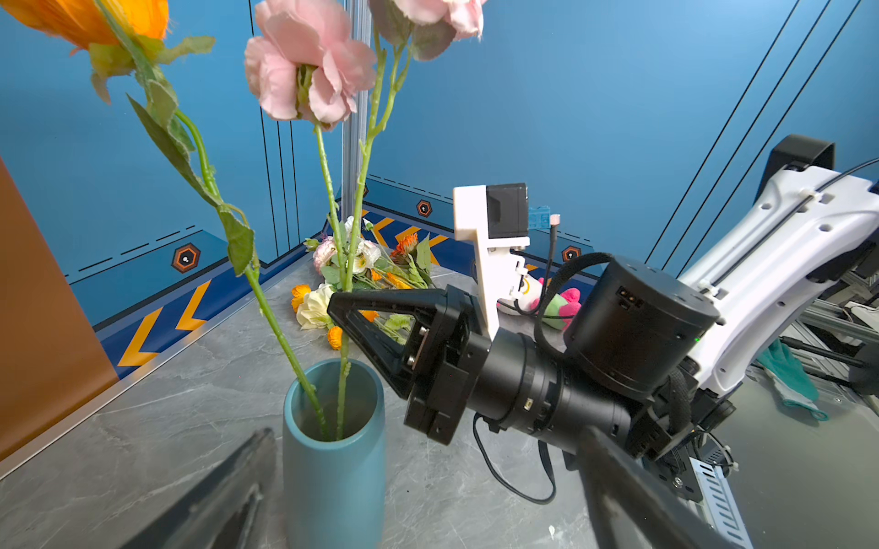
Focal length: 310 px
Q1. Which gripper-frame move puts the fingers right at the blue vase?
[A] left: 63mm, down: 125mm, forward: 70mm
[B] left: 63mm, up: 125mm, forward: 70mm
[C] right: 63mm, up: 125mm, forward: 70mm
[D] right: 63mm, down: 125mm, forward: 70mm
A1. A

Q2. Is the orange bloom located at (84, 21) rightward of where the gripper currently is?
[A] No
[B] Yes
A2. A

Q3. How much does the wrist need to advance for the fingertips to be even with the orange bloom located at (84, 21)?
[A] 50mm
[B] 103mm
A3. B

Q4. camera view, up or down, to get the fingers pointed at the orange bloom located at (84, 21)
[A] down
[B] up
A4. B

